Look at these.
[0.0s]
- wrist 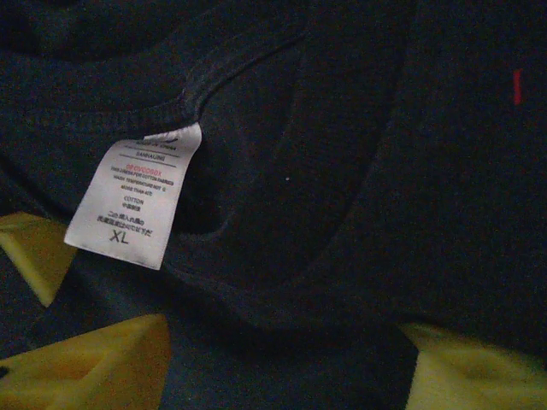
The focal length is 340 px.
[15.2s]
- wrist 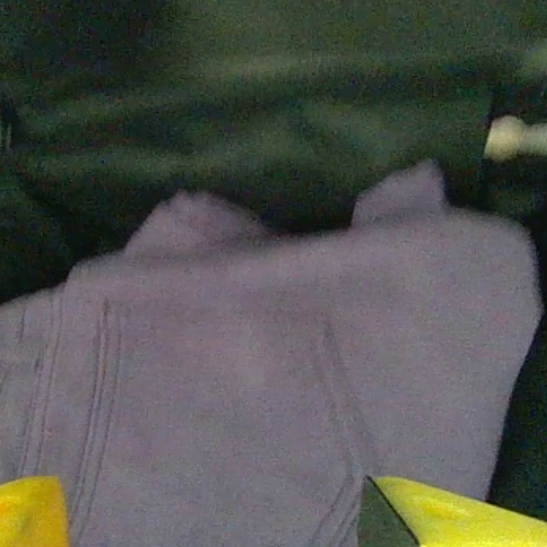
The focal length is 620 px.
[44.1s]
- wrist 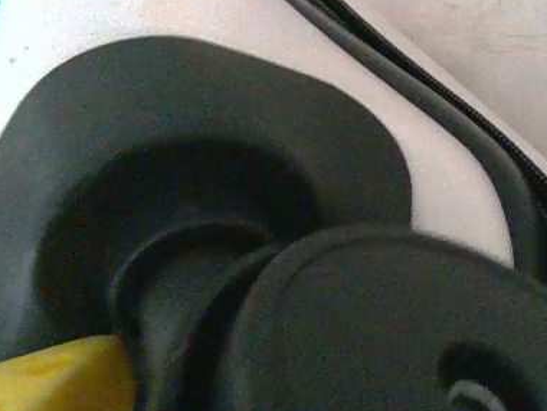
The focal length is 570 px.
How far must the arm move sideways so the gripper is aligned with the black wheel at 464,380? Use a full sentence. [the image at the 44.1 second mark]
The left-right offset of the black wheel at 464,380 with respect to the end effector is 0.5 inches right.
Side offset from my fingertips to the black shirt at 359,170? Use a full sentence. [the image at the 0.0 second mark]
Centering the tool tip on the black shirt at 359,170 calls for a sideways translation of 0.8 inches right.
